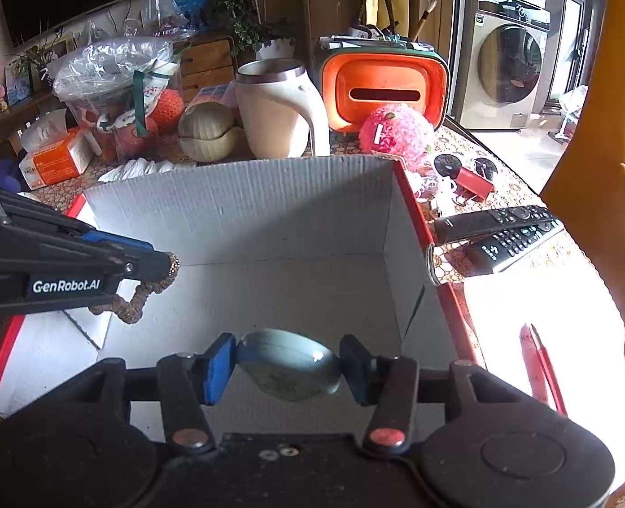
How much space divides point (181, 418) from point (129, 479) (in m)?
0.020

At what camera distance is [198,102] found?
1.763 feet

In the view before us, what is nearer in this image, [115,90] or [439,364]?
[439,364]

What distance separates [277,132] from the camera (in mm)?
405

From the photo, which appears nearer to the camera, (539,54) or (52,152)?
(52,152)

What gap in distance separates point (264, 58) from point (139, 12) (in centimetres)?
75.9

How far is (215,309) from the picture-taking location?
0.284 metres

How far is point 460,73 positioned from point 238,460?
1.781m

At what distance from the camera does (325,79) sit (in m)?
0.402

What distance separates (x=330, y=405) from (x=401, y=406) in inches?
6.79

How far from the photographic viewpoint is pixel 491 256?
30.2 centimetres

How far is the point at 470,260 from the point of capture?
31.3 centimetres

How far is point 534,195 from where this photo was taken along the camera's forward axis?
39.5 centimetres

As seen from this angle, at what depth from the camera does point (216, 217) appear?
28.3cm

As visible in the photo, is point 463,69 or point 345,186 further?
point 463,69

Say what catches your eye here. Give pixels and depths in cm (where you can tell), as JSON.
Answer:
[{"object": "pale green oval case", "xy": [288, 368], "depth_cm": 12.3}, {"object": "rope", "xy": [140, 299]}]

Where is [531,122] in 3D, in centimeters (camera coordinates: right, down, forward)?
(143.4, -85.5, 170.3)

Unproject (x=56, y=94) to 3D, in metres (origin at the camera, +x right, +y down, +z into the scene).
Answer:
(-0.368, -0.241, 0.340)
